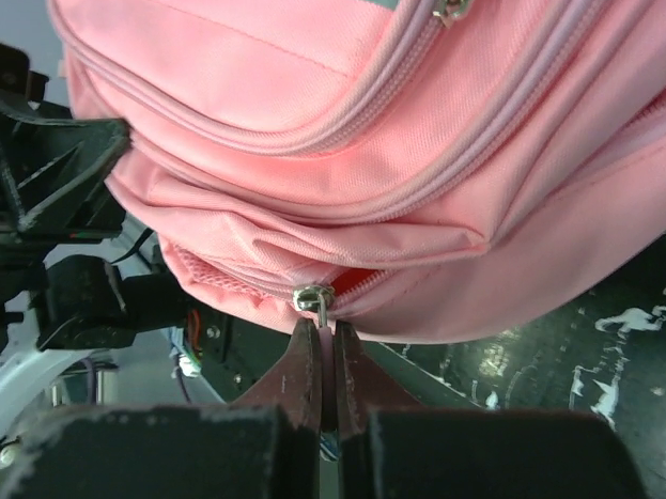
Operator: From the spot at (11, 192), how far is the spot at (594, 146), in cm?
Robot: 27.6 cm
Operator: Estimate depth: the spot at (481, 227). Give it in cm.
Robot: 12.4 cm
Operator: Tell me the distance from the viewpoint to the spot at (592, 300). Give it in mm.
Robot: 185 mm
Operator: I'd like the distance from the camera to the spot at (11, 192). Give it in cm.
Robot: 23.0 cm
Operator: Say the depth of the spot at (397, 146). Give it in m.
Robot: 0.121 m
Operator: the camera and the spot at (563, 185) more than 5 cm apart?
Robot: Yes
